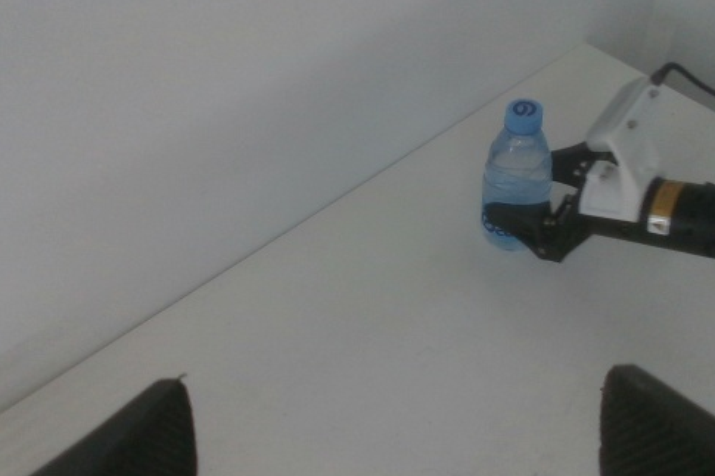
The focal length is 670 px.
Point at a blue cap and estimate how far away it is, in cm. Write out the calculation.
Location: (525, 109)
Opposite edges: (504, 117), (541, 117)
Span in the image = 541 − 504 = 37 px
True span ≈ 3.1 cm
Depth = focal length × true span ÷ span in the image = 670 × 3.1 ÷ 37 = 56.1 cm
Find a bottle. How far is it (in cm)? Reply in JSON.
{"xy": [518, 168], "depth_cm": 60.0}
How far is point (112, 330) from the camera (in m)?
0.669
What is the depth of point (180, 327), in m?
0.677
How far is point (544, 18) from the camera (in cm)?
81.7
